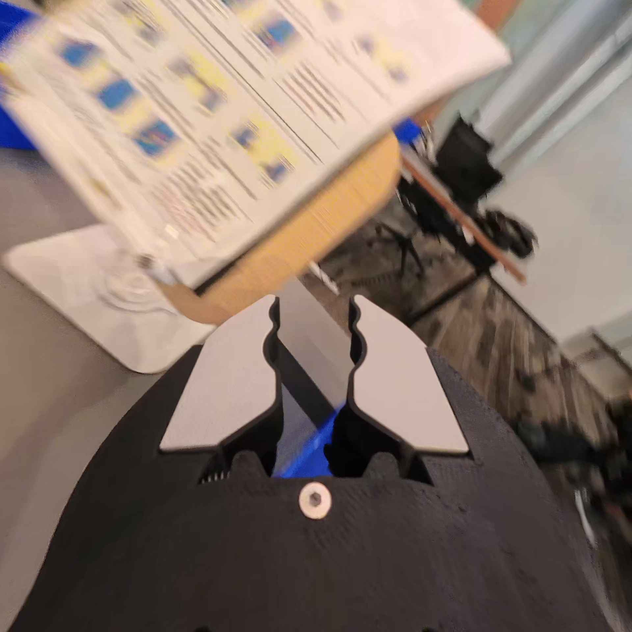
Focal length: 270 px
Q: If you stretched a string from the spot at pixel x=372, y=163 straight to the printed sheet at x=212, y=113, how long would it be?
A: About 14.5 centimeters.
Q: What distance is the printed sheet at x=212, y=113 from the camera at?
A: About 22.9 centimeters.
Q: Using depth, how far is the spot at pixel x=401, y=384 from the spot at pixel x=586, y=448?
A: About 242.7 centimeters.
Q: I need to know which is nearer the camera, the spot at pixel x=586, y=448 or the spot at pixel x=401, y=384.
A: The spot at pixel x=401, y=384.
